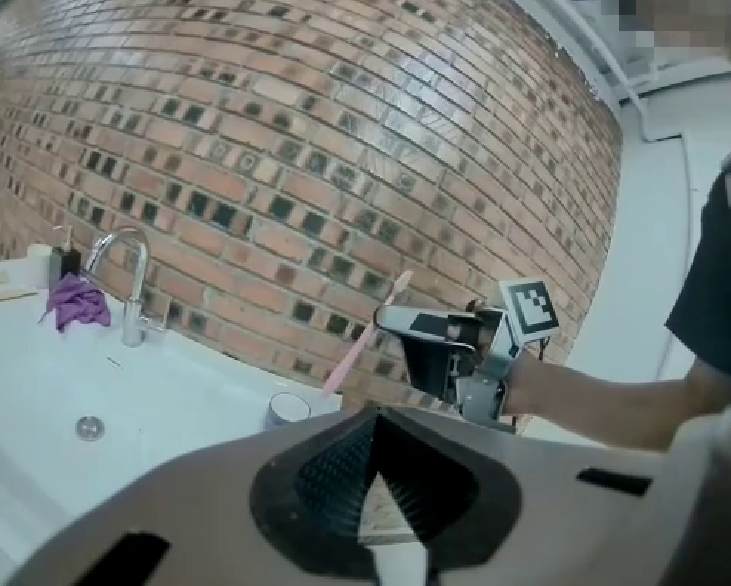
I want the one farther from the camera, pixel (x=194, y=138) or pixel (x=422, y=370).
Answer: pixel (x=194, y=138)
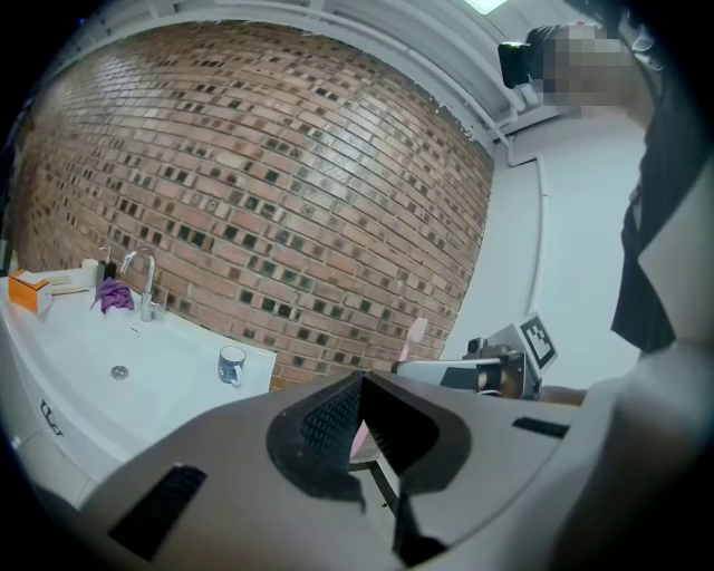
I want the one farther from the camera, pixel (x=372, y=184) or pixel (x=433, y=224).
Answer: pixel (x=433, y=224)
